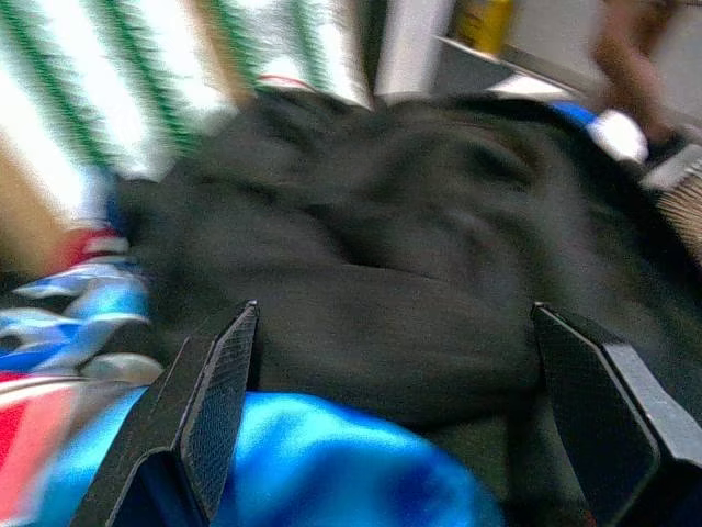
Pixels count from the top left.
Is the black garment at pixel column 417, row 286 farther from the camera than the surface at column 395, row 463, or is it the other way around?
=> That would be the black garment at pixel column 417, row 286.
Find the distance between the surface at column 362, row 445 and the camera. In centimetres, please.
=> Close to 9.1 centimetres.
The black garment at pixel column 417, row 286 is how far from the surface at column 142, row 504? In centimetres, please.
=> Looks like 7.3 centimetres.
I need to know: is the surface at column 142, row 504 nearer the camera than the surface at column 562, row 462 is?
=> Yes.
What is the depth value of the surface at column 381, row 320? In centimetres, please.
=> Estimated at 10.7 centimetres.
